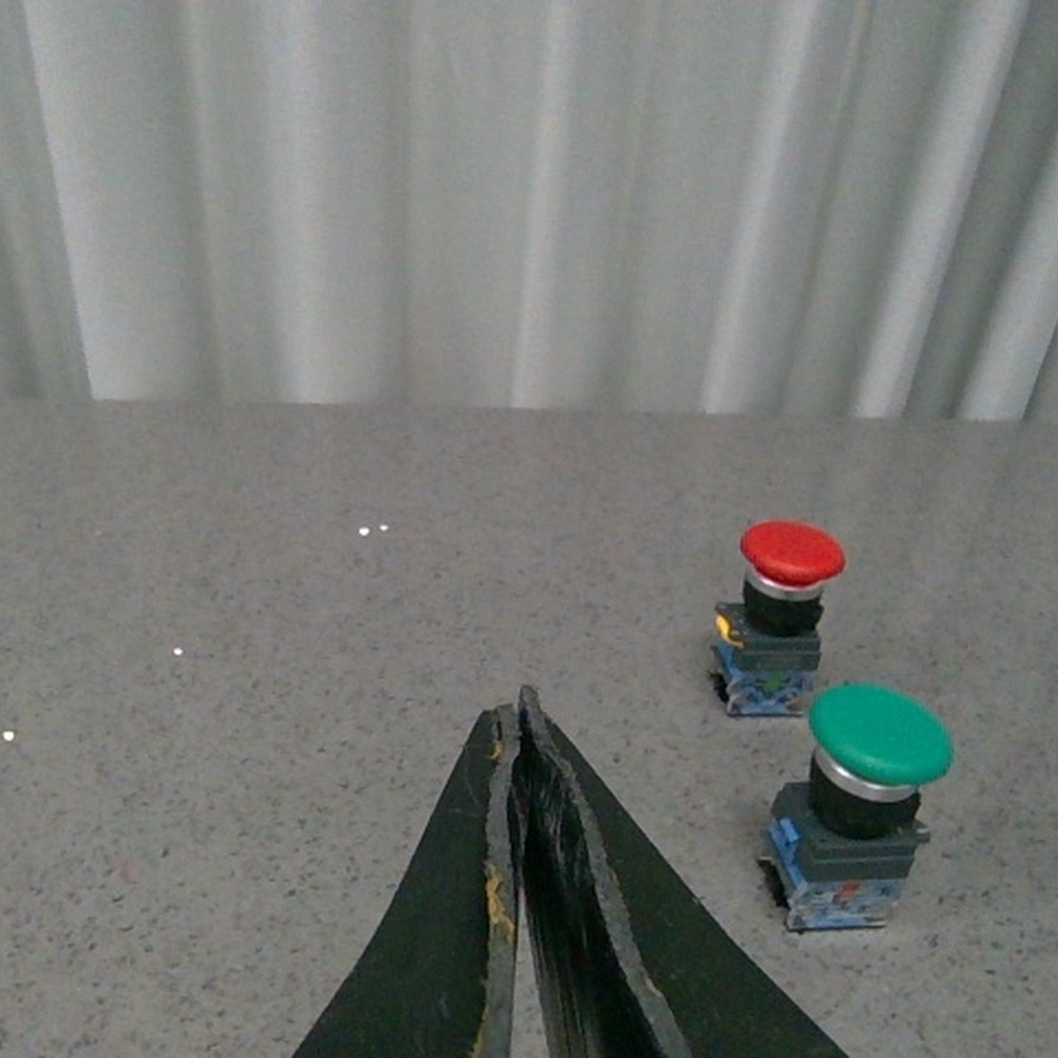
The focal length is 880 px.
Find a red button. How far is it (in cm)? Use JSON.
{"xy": [794, 552], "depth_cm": 33.1}
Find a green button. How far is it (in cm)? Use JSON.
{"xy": [882, 737], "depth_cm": 24.7}
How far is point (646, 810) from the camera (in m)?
0.32
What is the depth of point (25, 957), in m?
0.27
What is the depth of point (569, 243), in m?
0.59
